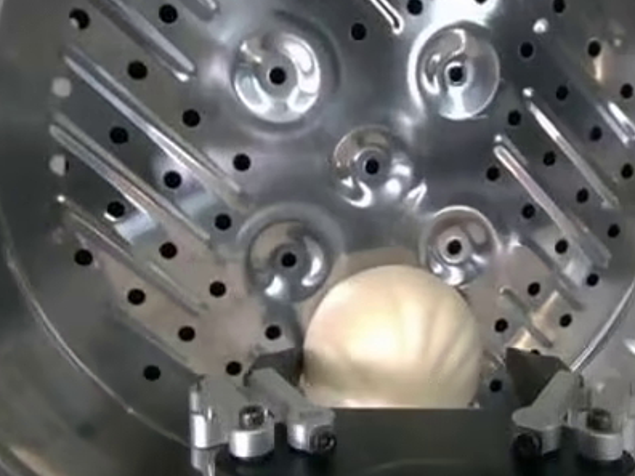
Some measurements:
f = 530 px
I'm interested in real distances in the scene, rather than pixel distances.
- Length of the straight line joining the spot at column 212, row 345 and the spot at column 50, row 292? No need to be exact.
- 6 cm
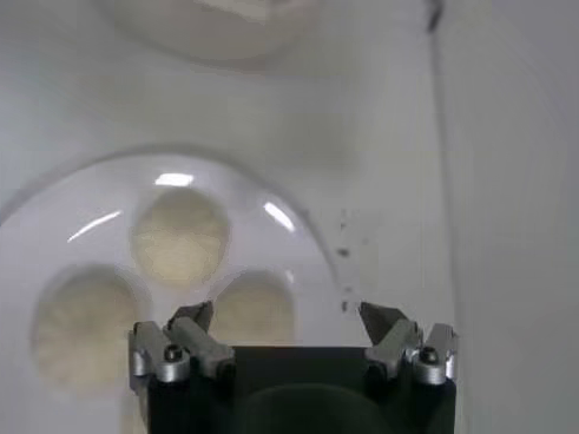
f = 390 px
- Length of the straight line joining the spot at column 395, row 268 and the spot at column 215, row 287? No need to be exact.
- 19 cm
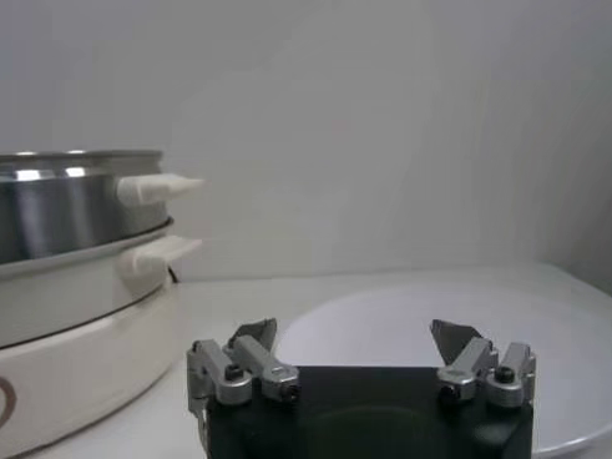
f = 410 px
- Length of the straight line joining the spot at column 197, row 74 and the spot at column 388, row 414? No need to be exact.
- 66 cm
